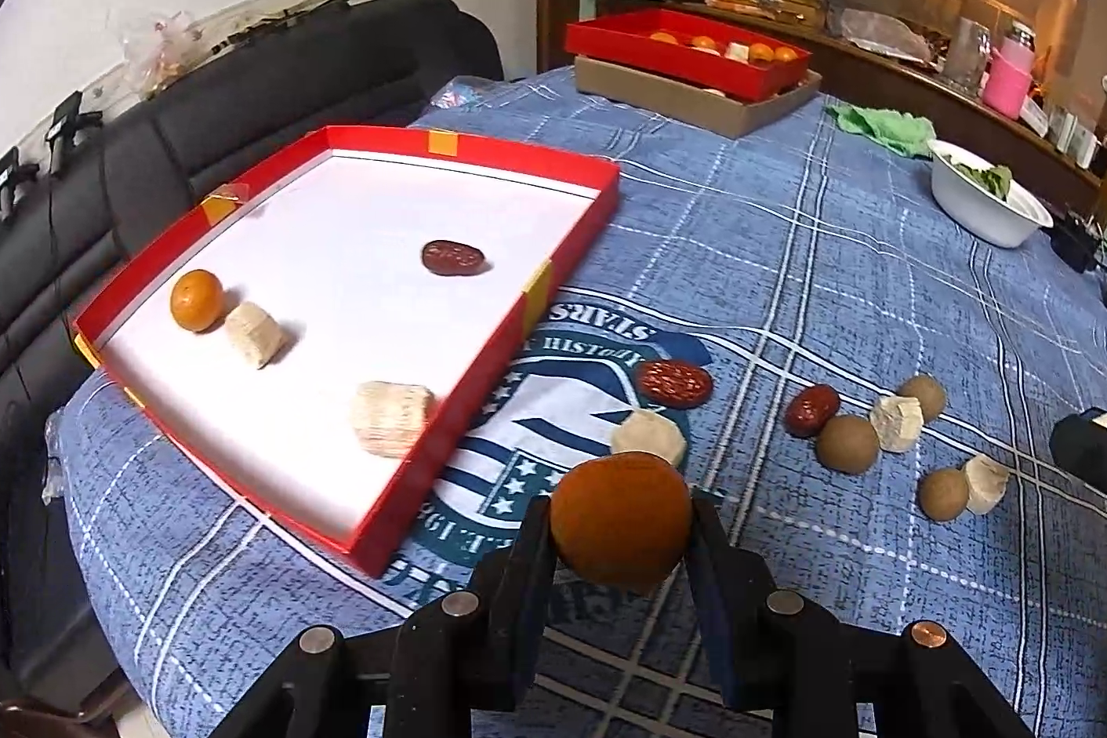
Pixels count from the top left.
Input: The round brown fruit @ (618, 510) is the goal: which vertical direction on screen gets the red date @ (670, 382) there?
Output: down
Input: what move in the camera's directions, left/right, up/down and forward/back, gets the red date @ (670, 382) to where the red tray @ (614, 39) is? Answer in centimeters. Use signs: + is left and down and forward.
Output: (2, -37, 23)
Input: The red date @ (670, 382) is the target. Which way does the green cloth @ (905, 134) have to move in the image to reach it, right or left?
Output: left
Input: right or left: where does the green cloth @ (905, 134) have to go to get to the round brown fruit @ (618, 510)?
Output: left
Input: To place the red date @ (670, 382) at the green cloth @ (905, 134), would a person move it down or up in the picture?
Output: up
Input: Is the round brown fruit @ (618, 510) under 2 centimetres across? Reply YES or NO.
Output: NO
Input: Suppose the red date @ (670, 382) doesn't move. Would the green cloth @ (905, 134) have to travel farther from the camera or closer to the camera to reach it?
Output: closer
